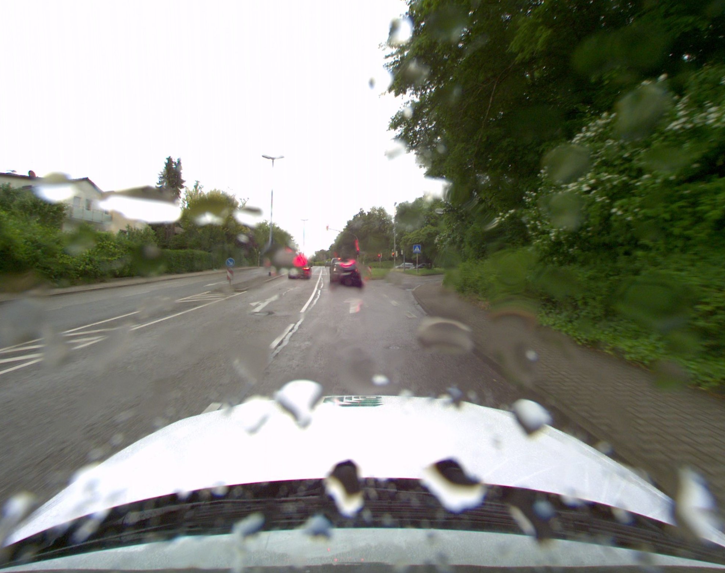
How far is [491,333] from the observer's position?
7.34 m

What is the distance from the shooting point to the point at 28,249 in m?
16.6

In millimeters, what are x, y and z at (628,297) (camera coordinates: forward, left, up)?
(6138, -4375, -153)

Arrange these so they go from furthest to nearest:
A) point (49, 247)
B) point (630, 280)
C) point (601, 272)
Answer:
point (49, 247) > point (601, 272) > point (630, 280)

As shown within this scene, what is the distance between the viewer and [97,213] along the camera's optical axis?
120ft

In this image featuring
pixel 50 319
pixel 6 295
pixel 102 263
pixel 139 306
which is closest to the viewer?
pixel 50 319

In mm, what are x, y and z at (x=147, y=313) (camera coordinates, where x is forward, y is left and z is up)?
(10255, 6300, -752)

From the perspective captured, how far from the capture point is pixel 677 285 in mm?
4659

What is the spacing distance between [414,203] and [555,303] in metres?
66.8

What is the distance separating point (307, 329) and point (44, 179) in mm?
41127

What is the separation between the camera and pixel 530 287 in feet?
28.3

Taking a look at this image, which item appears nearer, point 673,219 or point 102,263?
point 673,219

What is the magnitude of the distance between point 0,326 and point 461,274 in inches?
564

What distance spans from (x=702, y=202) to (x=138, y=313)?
12435 millimetres

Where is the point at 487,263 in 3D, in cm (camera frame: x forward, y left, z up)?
(1235, -422, 81)

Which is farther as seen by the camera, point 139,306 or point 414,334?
point 139,306

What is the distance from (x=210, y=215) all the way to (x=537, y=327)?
1744 inches

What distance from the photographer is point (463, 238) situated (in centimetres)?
1895

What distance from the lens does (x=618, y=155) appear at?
5927mm

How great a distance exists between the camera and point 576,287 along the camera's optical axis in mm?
6623

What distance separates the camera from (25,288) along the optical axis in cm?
1573

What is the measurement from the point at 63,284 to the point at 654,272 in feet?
75.5
